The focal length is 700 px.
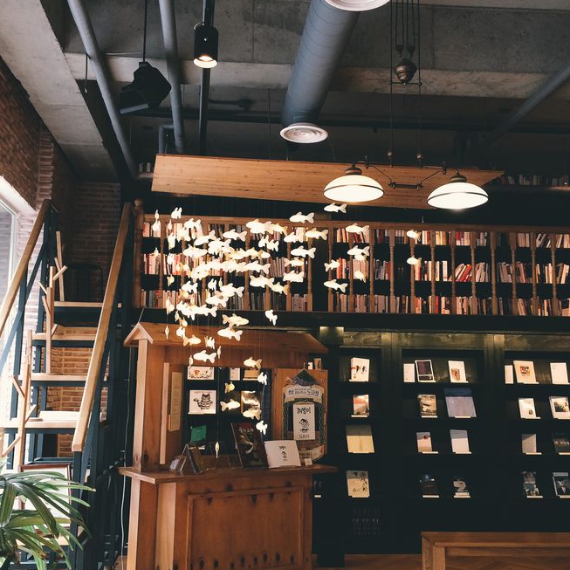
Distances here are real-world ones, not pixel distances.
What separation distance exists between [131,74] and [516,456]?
18.7 ft

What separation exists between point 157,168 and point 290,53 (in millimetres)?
1589

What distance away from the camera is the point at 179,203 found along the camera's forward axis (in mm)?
9270

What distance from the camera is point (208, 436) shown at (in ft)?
24.9

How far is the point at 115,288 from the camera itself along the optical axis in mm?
5805

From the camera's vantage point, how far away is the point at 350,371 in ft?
25.9

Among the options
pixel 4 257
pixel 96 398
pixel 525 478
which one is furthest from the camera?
pixel 525 478

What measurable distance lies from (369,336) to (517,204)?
330 centimetres

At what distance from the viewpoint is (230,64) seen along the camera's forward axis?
562 cm

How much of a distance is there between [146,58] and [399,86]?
2149mm

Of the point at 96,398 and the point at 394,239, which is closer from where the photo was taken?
the point at 96,398

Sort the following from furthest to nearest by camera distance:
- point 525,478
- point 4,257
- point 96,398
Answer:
1. point 525,478
2. point 4,257
3. point 96,398

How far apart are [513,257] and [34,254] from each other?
5061mm

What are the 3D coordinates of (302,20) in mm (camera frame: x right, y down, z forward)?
(140, -2131, 5622)

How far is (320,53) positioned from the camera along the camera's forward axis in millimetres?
4828

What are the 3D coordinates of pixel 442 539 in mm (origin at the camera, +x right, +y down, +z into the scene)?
(1236, 1994, 5456)

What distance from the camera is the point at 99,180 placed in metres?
8.84

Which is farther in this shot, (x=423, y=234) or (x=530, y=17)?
(x=423, y=234)

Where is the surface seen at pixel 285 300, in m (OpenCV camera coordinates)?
(0.01, 0.17, 7.45)

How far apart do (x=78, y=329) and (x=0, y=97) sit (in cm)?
223

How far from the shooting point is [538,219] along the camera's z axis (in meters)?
9.63

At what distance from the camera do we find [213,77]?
5820 mm
